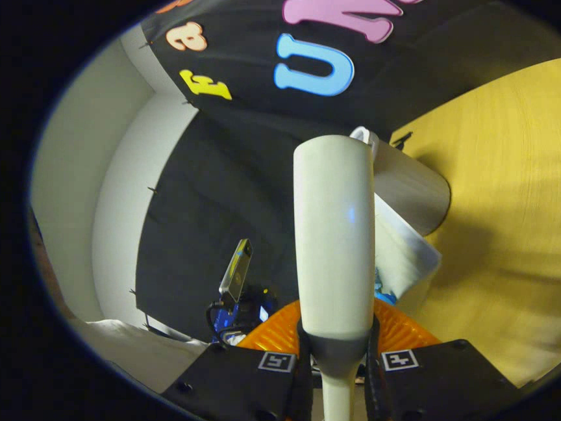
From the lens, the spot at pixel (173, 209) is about 143 centimetres away.
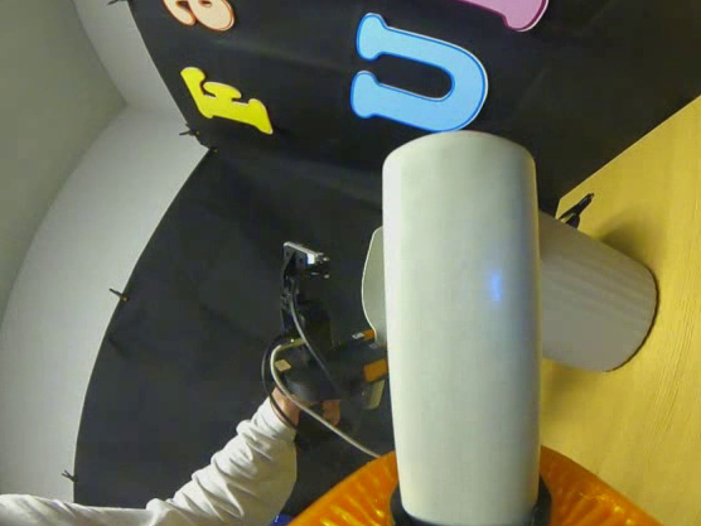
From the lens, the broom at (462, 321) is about 9 centimetres away.
